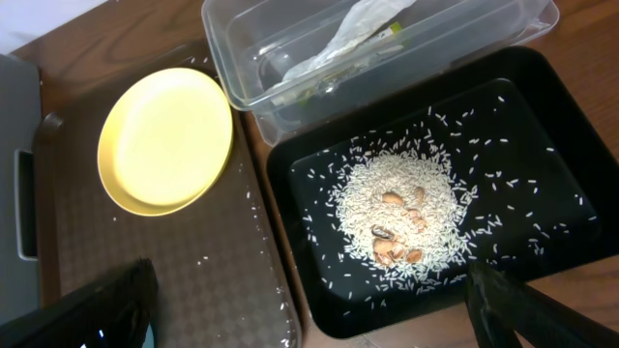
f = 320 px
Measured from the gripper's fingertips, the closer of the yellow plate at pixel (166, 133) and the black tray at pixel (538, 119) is the black tray.
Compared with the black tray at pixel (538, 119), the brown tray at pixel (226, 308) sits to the left in the photo.
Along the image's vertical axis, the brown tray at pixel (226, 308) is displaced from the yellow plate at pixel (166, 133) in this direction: down.
